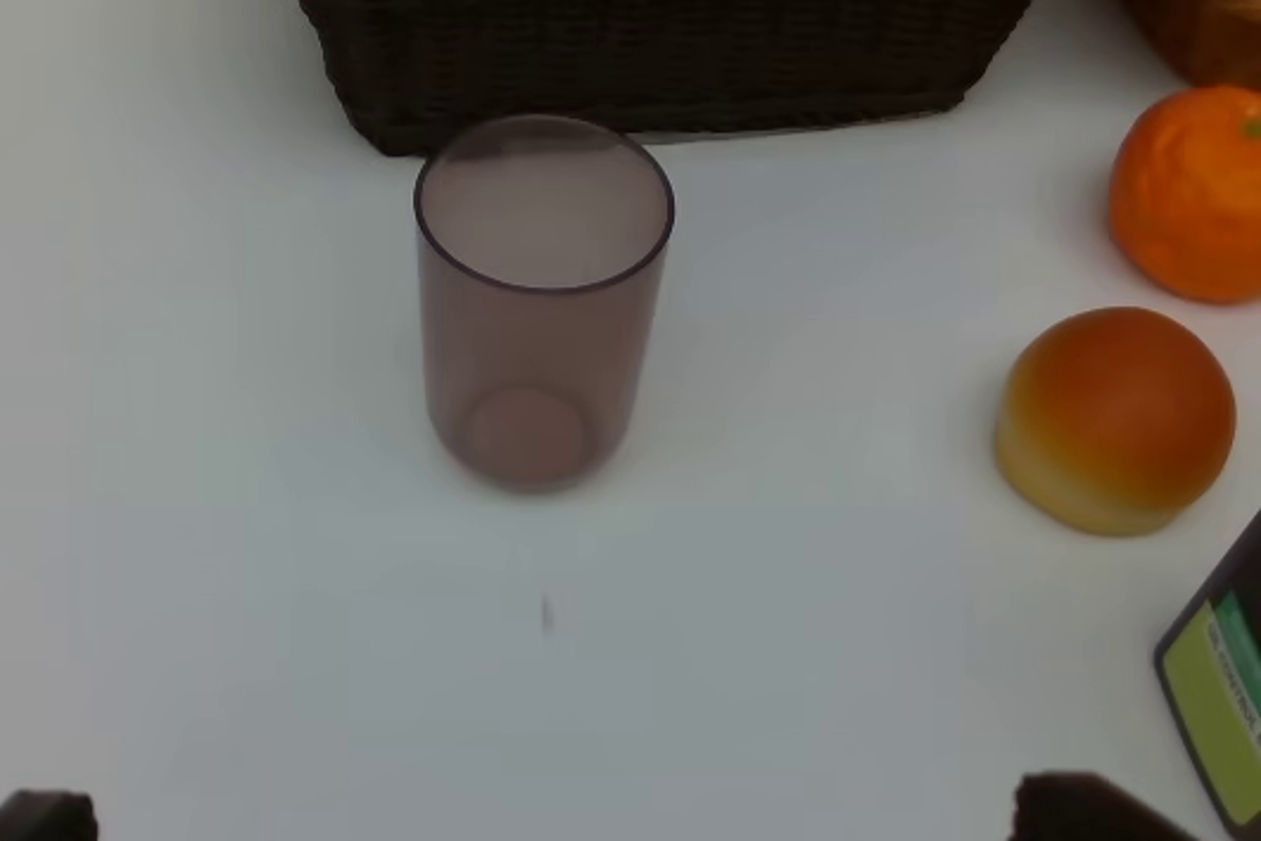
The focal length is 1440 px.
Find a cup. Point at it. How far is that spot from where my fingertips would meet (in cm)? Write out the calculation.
Where the fingertips would meet: at (553, 829), depth ≈ 12.4 cm
Cup: at (542, 298), depth ≈ 35.2 cm
Forward = object depth - fingertip depth = 35.2 - 12.4 = 22.8 cm
Right of the fingertips ≈ 0.4 cm
Down from the fingertips ≈ -7.4 cm
Distance = √(forward² + right² + down²) = √(22.8² + 0.4² + (-7.4)²) = 24.0 cm
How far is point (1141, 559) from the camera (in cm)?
43.2
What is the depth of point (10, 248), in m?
0.49
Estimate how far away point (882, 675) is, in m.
0.40
